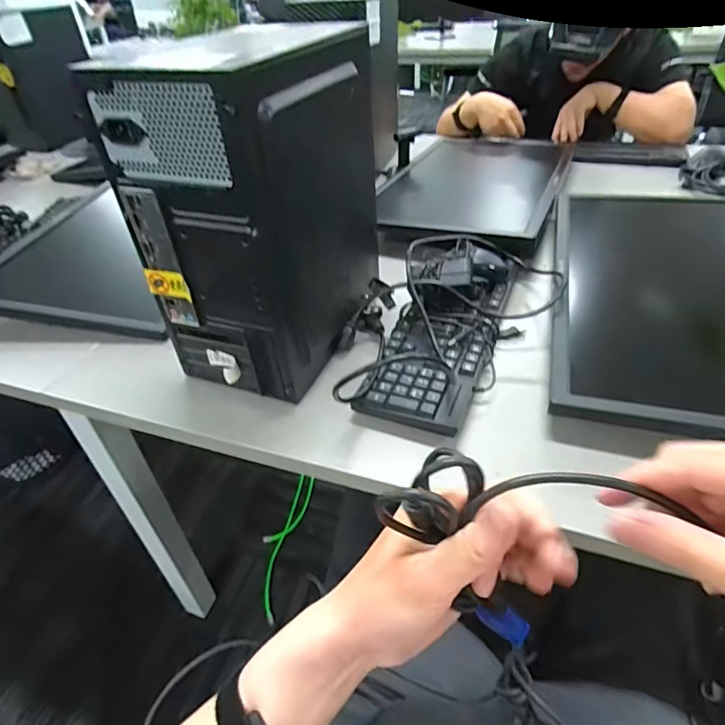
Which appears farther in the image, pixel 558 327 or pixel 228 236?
pixel 558 327

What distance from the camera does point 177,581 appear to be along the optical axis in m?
1.017

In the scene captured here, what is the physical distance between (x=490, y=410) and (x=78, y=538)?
124.5cm

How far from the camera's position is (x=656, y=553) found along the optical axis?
212 mm

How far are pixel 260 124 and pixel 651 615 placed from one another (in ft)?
2.152

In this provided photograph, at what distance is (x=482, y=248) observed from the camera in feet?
2.334

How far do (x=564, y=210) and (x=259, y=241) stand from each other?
24.62 inches

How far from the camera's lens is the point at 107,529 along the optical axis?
1.309m

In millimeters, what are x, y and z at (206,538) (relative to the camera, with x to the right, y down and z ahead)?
(-409, 462, 1266)

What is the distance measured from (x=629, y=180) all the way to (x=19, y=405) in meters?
1.699

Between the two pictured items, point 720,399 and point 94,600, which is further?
point 94,600

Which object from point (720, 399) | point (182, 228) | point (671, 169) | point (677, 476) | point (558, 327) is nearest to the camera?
point (677, 476)

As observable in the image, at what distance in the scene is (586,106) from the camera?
121.9 centimetres

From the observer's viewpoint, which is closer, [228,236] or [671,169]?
[228,236]

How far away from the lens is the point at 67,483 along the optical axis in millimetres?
1392

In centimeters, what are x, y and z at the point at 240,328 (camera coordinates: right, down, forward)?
(-13.6, -3.8, 53.8)

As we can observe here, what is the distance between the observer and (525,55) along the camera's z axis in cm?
132.0

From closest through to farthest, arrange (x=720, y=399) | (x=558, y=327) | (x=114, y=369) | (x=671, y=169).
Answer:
(x=558, y=327)
(x=114, y=369)
(x=720, y=399)
(x=671, y=169)

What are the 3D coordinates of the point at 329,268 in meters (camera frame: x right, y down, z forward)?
(-0.040, -0.112, 0.573)

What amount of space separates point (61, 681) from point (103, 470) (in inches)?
23.82

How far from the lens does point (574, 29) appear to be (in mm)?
1070

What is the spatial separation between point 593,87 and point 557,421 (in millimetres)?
1094

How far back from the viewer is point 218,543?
4.200 feet
